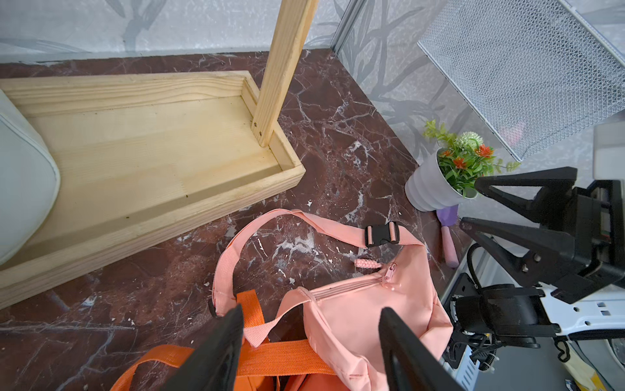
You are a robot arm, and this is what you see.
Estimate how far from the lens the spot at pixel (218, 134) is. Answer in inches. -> 16.2 in
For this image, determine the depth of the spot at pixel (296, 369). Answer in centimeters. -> 24.6 cm
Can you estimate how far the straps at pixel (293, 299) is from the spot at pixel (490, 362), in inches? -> 19.1 in
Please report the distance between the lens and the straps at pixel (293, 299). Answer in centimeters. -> 25.3 cm
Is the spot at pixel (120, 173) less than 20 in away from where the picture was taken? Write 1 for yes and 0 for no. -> 1
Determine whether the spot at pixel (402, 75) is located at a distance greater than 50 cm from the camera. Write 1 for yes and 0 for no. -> 1
